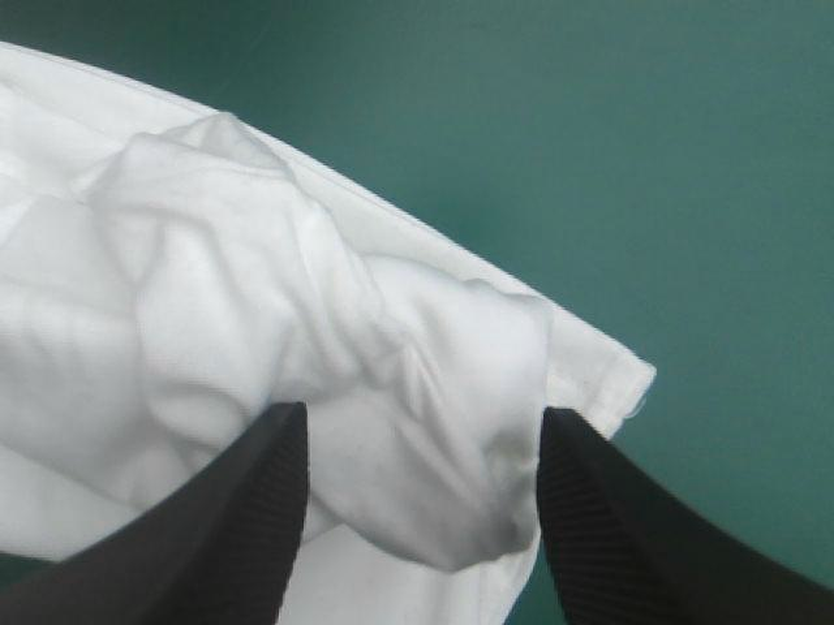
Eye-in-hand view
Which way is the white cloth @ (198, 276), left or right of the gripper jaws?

left

